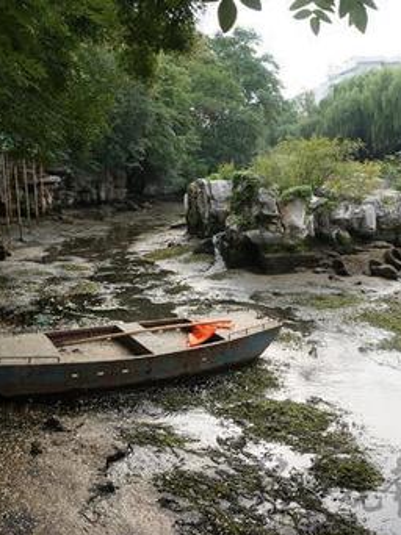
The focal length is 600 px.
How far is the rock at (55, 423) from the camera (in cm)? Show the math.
Edges: (42, 428), (68, 428)
Physical size ≈ 28.7 cm
Size in pixels = 68 − 42 = 26 px
Depth = focal length × physical size ÷ size in pixels = 600 × 28.7 ÷ 26 = 662.3 cm
